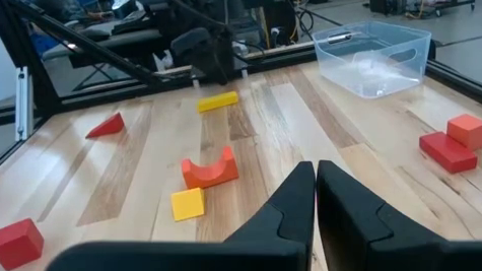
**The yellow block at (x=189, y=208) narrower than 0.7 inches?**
no

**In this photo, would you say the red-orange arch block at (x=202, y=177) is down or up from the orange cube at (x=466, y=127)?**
down

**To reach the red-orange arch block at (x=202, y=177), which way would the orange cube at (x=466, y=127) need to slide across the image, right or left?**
left

